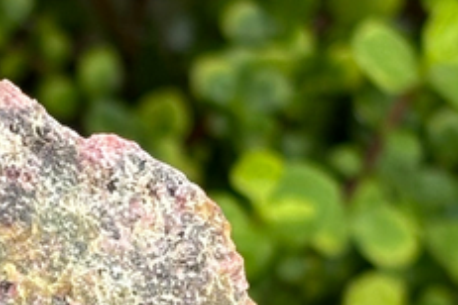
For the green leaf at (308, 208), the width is 14 millimetres.
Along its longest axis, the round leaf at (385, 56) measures 12 millimetres.
